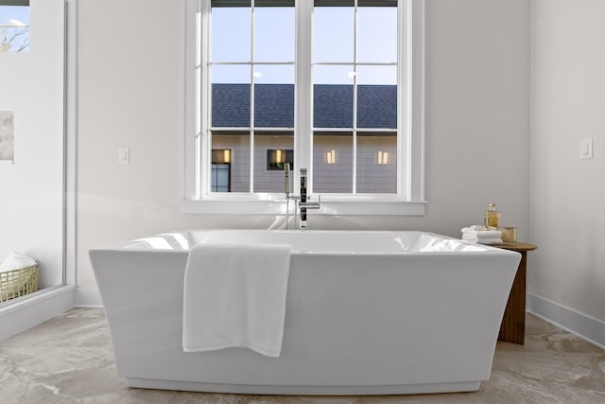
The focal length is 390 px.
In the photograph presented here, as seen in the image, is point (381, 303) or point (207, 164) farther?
point (207, 164)

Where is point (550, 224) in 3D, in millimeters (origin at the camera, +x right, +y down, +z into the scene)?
(1561, 143, 2482)

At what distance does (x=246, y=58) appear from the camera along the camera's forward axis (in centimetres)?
285

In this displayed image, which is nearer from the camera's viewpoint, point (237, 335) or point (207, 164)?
point (237, 335)

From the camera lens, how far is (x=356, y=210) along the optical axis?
8.80 ft

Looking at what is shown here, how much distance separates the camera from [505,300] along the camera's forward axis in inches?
57.7

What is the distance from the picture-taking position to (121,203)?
8.85 feet

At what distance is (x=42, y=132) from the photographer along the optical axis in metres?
2.44

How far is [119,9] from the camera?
106 inches

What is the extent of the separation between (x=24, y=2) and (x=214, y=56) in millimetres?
1142

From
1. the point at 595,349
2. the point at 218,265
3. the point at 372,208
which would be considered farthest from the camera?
the point at 372,208

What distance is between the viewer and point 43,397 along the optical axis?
4.96 feet

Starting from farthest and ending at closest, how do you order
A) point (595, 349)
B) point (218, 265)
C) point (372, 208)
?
point (372, 208) → point (595, 349) → point (218, 265)

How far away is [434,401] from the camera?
1486mm

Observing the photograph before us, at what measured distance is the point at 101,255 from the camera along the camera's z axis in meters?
1.47

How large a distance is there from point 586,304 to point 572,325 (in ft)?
0.54

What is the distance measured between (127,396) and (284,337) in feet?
2.16

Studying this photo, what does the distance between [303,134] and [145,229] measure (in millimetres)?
1277

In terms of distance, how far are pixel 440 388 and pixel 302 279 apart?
2.33ft

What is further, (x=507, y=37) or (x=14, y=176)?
(x=507, y=37)

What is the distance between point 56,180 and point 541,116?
318 cm

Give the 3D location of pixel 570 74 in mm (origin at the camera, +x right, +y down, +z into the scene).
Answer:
(1571, -748, 2312)

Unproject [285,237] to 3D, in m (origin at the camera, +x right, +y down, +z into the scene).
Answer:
(-0.10, 0.22, 2.45)
